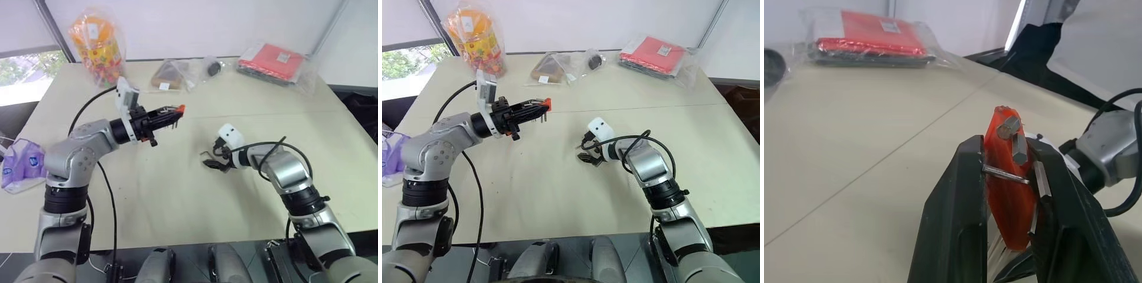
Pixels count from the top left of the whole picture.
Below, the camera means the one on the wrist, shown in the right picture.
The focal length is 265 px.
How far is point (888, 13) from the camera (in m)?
1.015
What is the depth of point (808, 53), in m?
0.495
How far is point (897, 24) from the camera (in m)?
0.628
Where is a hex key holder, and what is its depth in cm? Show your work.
Position in the image: (1006, 182)
Edge pixels: (1004, 106), (1015, 250)
Apparent size = √((1015 - 1004)² + (250 - 106)²) = 144 px
Real size ≈ 4.5 cm
Distance from the camera = focal length · real size / apparent size = 265 · 4.5 / 144 = 8.3 cm
